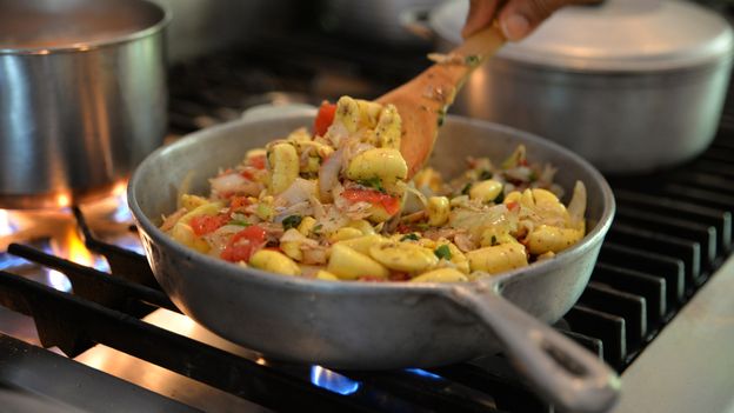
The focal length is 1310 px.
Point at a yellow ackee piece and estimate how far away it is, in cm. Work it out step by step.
Location: (404, 257)
Edge pixels: (369, 252), (438, 261)
Apparent size = √((438 − 369)² + (261 − 252)²) = 70 px
Physical size ≈ 3.3 cm
Distance from the camera = focal length × physical size ÷ apparent size = 1310 × 3.3 ÷ 70 = 61.8 cm
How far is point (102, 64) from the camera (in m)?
0.785
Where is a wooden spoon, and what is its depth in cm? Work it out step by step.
Location: (436, 94)
Edge pixels: (400, 151), (493, 25)
Apparent size = √((493 − 400)² + (151 − 25)²) = 157 px
Physical size ≈ 9.3 cm
Distance from the camera = focal length × physical size ÷ apparent size = 1310 × 9.3 ÷ 157 = 77.6 cm
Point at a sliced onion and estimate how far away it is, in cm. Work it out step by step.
Location: (578, 205)
Edge pixels: (574, 227), (580, 181)
Apparent size = √((580 − 574)² + (227 − 181)²) = 46 px
Physical size ≈ 2.6 cm
Distance from the camera = focal length × physical size ÷ apparent size = 1310 × 2.6 ÷ 46 = 74.0 cm
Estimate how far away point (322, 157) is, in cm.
71.2
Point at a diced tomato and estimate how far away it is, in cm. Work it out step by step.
Location: (373, 199)
Edge pixels: (342, 192), (399, 205)
Apparent size = √((399 − 342)² + (205 − 192)²) = 58 px
Physical size ≈ 3.0 cm
Distance from the camera = focal length × physical size ÷ apparent size = 1310 × 3.0 ÷ 58 = 67.8 cm
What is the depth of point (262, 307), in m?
0.603
